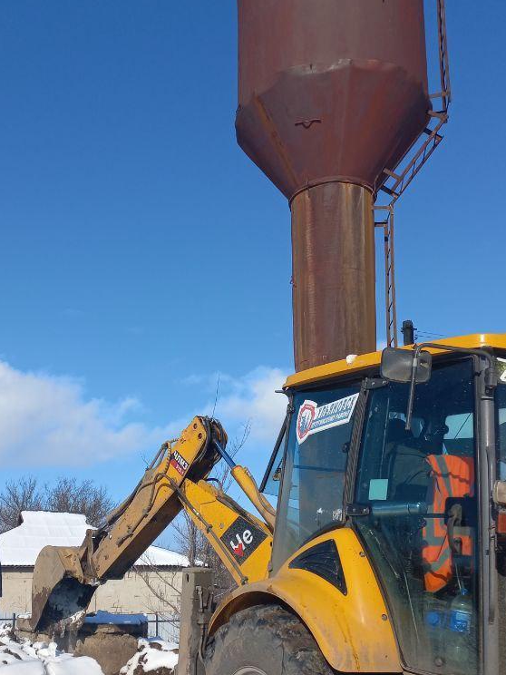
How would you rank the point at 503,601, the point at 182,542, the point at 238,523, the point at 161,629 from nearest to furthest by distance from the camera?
the point at 503,601, the point at 238,523, the point at 182,542, the point at 161,629

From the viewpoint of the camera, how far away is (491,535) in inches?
130

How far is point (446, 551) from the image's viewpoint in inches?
139

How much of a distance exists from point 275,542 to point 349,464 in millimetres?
940

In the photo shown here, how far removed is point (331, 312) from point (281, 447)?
3.78 metres

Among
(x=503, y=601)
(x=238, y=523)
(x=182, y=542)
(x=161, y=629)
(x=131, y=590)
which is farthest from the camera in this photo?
(x=131, y=590)

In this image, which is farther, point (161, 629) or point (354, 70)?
point (161, 629)

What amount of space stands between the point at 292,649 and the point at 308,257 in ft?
18.3

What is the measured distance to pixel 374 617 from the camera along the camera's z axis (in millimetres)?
3731

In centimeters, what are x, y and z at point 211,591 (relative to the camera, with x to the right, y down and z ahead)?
(-27, 170, 538)

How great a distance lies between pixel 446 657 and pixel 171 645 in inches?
207

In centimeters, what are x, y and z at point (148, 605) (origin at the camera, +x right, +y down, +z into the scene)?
(-415, 1068, 3192)

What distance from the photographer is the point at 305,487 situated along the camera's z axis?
4.68m

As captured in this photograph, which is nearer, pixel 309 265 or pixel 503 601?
pixel 503 601

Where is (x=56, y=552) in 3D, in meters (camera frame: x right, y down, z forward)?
(-1.97, 2.16, 8.04)

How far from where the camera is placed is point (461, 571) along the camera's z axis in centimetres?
344

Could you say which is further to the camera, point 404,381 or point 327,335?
point 327,335

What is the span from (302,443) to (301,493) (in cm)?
29

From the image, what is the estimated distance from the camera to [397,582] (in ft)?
12.3

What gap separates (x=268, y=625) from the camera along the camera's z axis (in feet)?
13.6

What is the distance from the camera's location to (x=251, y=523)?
5.79 metres

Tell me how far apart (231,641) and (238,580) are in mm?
1220

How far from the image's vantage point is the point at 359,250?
29.1 ft
